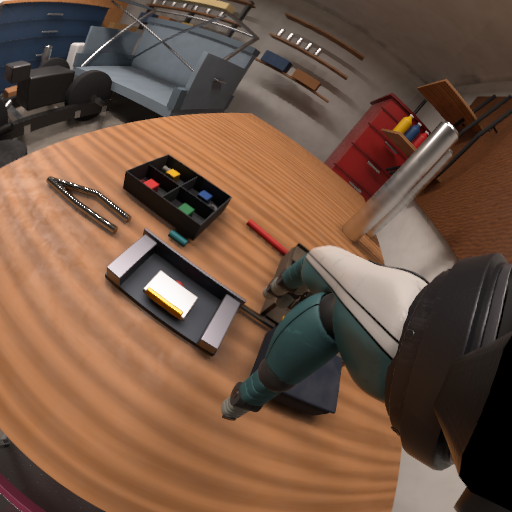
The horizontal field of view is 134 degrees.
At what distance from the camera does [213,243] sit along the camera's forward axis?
1.580ft

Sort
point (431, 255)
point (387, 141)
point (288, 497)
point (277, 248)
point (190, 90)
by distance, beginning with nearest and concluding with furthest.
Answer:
point (288, 497)
point (277, 248)
point (431, 255)
point (190, 90)
point (387, 141)

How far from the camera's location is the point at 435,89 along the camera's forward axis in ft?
3.546

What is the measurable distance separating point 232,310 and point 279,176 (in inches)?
30.06

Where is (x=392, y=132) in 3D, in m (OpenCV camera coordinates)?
(1.196, -1.082, 1.448)

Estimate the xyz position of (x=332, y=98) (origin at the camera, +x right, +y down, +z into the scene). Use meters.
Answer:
(1.455, -2.995, 3.245)

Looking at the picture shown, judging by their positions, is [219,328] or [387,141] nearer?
[219,328]

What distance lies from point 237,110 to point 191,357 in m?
4.861

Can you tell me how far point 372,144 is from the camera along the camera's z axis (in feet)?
6.896

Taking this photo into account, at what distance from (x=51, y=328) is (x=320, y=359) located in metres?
0.346

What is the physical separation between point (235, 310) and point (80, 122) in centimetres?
300.6

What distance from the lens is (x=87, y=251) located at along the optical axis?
30.5 centimetres

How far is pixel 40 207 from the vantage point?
279 millimetres

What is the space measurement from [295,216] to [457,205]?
4.391 ft

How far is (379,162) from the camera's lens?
219.2 cm

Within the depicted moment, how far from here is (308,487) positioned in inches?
8.80

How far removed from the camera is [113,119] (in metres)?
2.055

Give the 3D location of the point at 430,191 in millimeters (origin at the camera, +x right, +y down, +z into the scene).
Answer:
(1533, -567, 1441)

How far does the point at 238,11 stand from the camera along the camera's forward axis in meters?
2.463

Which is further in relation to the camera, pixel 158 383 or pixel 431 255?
pixel 431 255

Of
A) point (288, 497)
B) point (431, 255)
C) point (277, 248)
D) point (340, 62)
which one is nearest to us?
point (288, 497)

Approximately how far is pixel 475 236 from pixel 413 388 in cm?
148.9

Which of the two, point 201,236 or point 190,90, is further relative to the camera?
point 190,90
